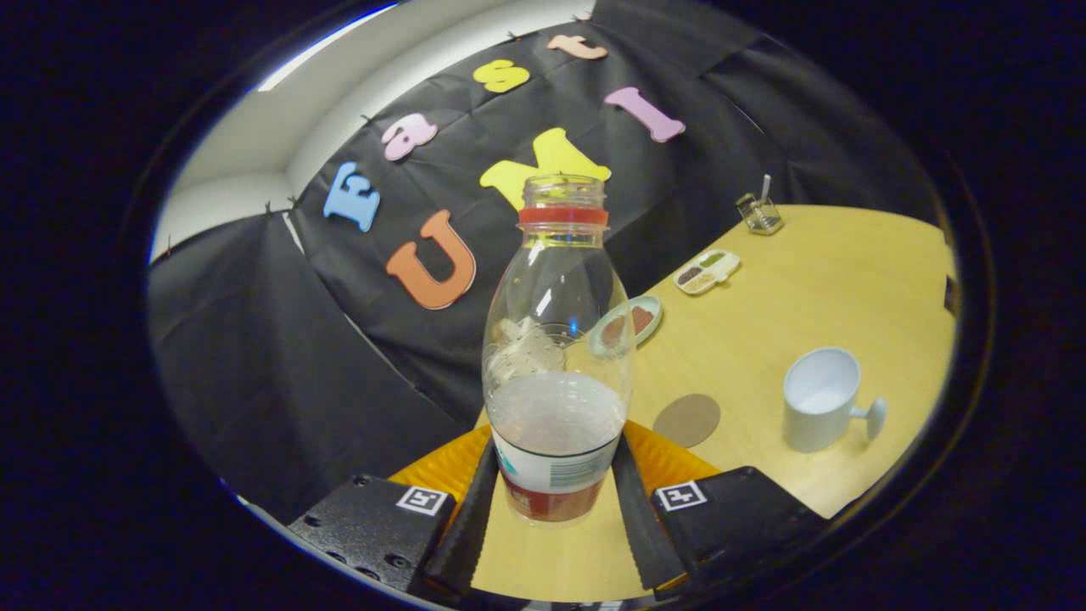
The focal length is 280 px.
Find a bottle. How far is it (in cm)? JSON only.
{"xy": [560, 344], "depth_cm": 8.7}
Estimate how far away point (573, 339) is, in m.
0.09
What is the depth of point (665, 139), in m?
0.62
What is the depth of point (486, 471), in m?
0.10
